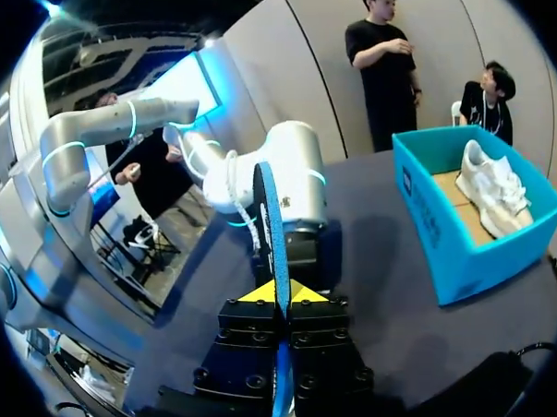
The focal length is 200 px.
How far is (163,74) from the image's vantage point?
134.5 centimetres

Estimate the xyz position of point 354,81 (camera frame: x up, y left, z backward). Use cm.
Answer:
(88.3, -51.7, -106.5)

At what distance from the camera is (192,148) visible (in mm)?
457

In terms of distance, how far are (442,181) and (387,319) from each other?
0.399m

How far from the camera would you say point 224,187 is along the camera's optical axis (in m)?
0.300

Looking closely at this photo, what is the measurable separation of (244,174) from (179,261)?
209.2cm

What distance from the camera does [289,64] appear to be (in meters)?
1.149

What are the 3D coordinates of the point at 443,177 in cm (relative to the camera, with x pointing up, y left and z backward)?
(8.7, -45.5, -38.9)

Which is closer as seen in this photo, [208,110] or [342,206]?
[342,206]

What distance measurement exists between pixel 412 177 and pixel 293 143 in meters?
0.242

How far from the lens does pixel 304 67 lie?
1.114 m

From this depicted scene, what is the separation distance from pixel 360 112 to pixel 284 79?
631mm

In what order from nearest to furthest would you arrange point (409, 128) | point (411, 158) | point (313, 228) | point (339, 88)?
point (313, 228) < point (411, 158) < point (409, 128) < point (339, 88)

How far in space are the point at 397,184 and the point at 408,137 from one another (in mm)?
129

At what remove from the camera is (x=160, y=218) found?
1.082 meters

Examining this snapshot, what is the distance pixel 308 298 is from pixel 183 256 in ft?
7.587

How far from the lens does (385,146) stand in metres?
1.121

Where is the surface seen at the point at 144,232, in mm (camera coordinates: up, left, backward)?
(-290, 1608, -1923)

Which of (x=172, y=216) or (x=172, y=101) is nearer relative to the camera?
(x=172, y=101)

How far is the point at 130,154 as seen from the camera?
928 mm

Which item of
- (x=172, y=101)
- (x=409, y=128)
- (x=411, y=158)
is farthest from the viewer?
(x=409, y=128)

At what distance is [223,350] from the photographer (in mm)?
61

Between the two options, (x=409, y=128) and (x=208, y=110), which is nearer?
(x=409, y=128)
